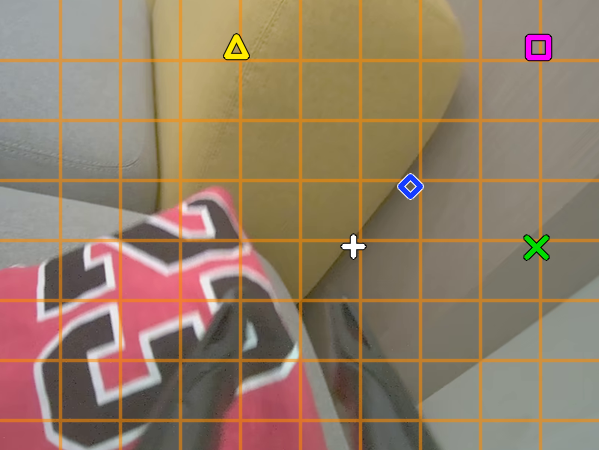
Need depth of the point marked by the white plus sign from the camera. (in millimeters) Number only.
630
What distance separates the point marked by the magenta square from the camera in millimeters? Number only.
457
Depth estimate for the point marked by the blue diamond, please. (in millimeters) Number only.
559
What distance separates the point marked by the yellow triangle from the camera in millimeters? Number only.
412
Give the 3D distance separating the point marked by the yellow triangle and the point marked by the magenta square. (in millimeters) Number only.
348
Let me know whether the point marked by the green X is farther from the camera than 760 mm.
nope
